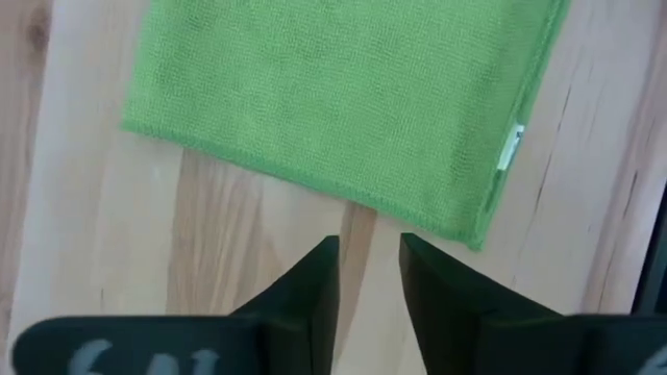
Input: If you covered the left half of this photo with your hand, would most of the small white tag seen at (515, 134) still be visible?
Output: yes
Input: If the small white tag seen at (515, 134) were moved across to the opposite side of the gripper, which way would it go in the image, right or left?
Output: left
